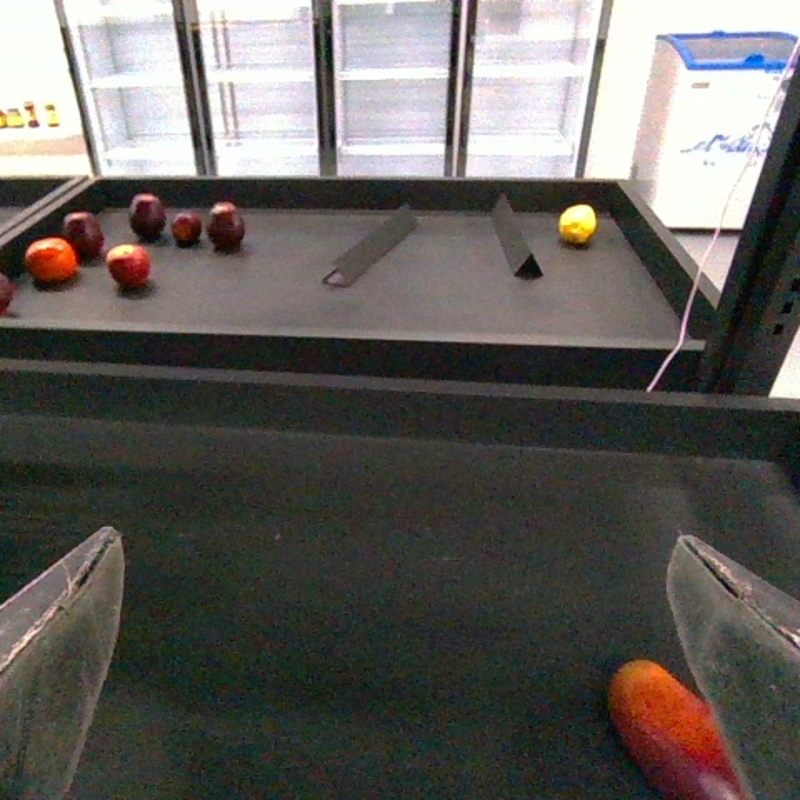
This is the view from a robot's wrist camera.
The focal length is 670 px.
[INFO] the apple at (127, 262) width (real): 66 mm
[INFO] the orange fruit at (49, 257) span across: 83 mm
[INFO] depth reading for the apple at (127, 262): 1080 mm
